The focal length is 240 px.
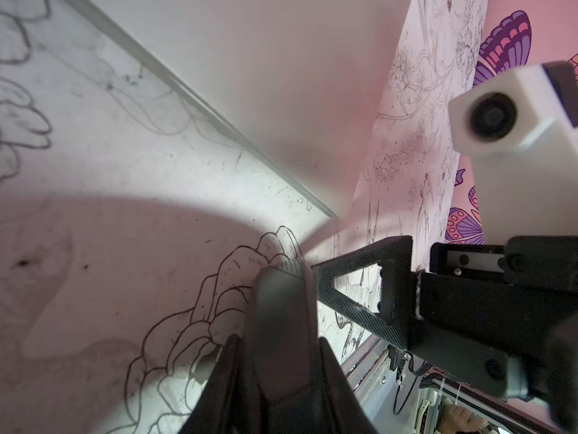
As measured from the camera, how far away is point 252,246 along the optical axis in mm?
109

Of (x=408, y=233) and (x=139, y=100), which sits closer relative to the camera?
(x=139, y=100)

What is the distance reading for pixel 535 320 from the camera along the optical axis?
117 millimetres

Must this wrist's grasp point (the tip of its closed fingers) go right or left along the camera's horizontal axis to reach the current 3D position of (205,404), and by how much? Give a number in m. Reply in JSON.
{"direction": "left", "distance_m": 0.016}

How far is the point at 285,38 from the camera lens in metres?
0.10

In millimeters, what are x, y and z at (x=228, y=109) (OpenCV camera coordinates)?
(-22, -36, 87)

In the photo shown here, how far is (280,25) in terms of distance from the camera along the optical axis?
0.10 meters

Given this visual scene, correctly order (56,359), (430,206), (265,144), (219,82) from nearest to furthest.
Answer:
(56,359) < (219,82) < (265,144) < (430,206)

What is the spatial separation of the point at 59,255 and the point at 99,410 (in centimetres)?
4.8

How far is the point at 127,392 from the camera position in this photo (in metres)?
0.08

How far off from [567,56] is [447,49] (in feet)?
1.32

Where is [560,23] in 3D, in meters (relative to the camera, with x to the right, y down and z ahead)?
(0.555, -0.371, 0.519)

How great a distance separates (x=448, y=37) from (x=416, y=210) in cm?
21.8

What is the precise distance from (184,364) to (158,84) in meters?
0.09

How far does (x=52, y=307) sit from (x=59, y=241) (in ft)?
0.05

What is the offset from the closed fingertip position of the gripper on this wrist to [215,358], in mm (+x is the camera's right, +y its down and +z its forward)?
(-27, 8, 8)

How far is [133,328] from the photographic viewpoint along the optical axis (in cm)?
7.5

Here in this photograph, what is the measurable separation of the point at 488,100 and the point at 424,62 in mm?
190

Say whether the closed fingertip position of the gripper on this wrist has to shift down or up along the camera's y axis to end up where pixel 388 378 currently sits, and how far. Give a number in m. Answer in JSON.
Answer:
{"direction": "down", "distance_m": 0.175}

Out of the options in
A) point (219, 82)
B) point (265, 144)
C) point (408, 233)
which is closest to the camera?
point (219, 82)

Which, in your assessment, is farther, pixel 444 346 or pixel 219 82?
pixel 444 346

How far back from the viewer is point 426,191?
1.210ft

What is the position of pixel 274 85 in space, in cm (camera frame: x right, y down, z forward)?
(-0.6, -5.2, 10.1)

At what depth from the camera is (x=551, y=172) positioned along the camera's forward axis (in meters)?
0.11

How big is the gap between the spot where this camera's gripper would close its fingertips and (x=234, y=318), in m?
0.03

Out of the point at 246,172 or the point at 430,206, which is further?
the point at 430,206

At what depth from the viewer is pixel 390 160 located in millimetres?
234
